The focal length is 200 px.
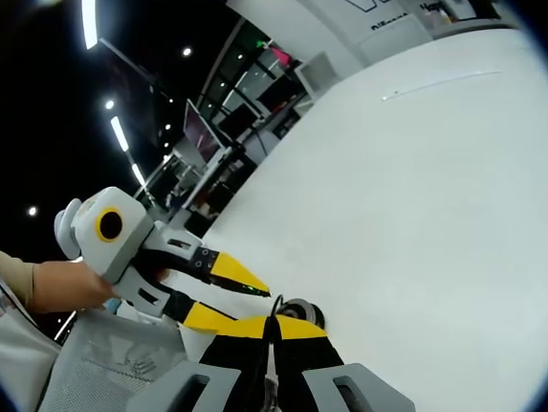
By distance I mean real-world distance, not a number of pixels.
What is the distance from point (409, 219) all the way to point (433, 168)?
67mm

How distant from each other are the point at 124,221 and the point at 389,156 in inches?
11.16

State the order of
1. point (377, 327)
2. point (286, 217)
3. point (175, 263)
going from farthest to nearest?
point (286, 217)
point (175, 263)
point (377, 327)

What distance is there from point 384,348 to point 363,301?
0.041 metres

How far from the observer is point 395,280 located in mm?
118

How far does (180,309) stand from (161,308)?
0.015m

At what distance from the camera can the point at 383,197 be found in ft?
0.600

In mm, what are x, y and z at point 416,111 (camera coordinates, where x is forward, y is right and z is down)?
(233, 221, -150)

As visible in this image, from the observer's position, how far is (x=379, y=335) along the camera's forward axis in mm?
97

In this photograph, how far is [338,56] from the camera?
150.6cm

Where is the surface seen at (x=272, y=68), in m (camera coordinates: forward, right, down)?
(2.748, -0.025, -2.238)

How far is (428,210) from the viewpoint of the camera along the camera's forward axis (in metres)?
0.131

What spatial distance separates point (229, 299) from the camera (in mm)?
248

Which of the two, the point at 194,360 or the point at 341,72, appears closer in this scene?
the point at 194,360

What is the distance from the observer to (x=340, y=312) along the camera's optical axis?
132mm

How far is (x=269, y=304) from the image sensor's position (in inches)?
7.57

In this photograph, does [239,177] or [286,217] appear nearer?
[286,217]

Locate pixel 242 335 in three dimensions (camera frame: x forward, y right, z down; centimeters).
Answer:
(7.4, -1.4, 5.6)

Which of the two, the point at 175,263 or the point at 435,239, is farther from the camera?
the point at 175,263

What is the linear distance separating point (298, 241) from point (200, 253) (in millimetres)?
121

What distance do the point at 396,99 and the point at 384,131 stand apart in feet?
0.432

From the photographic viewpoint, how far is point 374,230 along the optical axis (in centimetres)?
16.5

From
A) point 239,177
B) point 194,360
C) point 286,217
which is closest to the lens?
point 194,360
